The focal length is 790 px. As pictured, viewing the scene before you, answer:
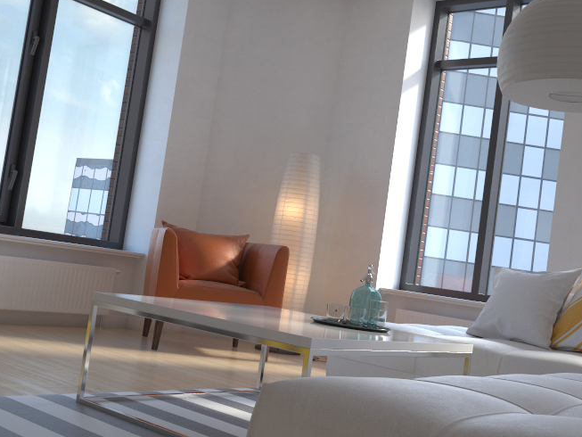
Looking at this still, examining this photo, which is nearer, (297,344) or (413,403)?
(413,403)

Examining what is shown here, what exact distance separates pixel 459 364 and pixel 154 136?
348cm

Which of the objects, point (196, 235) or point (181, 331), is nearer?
point (196, 235)

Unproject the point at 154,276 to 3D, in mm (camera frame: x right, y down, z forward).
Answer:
(-895, 377, 5151)

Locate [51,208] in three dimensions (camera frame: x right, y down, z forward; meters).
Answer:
(-1.82, -0.08, 5.94)

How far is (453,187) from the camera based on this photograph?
6.39 metres

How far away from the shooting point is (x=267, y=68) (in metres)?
6.62

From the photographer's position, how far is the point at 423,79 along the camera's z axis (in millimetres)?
6513

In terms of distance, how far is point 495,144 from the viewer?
6082 mm

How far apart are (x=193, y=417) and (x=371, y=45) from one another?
4192mm

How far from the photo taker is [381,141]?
6313 mm

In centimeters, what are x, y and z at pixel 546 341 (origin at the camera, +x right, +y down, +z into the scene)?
(128, 61, 404)

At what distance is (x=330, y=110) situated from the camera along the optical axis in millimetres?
6660

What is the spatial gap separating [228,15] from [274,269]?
8.03 ft

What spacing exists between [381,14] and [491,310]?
309 centimetres

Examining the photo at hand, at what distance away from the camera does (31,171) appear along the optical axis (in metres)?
5.78

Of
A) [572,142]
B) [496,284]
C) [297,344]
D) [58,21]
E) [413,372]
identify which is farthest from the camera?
[58,21]

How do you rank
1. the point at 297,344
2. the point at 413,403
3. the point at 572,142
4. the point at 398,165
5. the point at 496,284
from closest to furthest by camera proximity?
the point at 413,403 → the point at 297,344 → the point at 496,284 → the point at 572,142 → the point at 398,165

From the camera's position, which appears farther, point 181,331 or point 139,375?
point 181,331

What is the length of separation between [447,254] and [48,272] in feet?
10.1

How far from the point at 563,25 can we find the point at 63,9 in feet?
13.6

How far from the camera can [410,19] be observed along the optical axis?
6.30 m

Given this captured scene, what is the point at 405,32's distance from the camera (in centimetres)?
632
